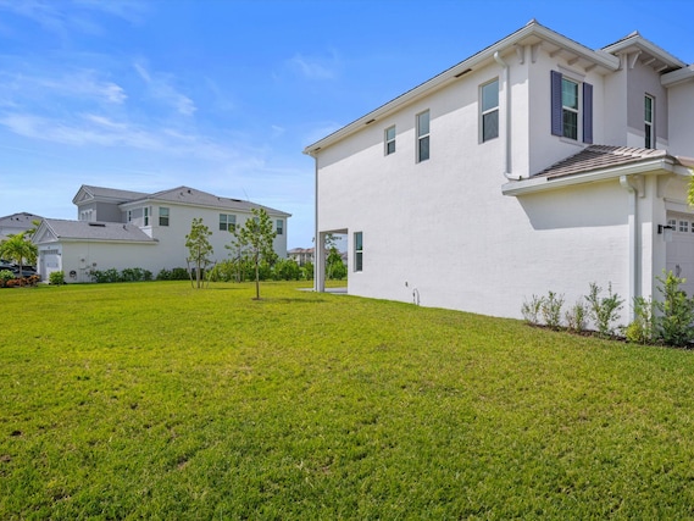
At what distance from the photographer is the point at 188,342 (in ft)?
23.8

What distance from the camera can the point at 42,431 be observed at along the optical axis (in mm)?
3755

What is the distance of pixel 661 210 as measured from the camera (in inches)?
299

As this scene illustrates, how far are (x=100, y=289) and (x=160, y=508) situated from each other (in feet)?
64.1

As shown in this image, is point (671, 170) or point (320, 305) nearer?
point (671, 170)

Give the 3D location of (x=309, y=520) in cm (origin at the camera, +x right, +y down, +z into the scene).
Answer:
(-25, 170, 267)

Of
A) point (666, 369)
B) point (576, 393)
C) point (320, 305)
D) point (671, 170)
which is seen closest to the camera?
point (576, 393)

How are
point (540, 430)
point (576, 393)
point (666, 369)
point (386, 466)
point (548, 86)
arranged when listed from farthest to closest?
point (548, 86) → point (666, 369) → point (576, 393) → point (540, 430) → point (386, 466)

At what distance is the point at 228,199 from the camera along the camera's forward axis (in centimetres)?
3589

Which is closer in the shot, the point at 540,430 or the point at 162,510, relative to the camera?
the point at 162,510

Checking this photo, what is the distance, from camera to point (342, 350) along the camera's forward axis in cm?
661

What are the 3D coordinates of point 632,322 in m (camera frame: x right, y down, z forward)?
(5.18, 1.13, 7.53)

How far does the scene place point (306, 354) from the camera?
640 centimetres

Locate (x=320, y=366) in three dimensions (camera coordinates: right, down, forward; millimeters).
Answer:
(-385, 1498, 5763)

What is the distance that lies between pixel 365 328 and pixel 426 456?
4899 mm

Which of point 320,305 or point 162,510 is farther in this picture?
point 320,305

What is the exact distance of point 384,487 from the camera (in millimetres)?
3021

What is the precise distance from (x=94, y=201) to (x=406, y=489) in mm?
35701

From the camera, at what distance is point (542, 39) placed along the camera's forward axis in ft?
30.0

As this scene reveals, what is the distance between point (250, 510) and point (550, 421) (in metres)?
2.98

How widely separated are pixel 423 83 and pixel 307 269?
1980cm

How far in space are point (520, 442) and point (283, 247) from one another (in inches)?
1310

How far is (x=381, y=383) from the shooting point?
16.6 ft
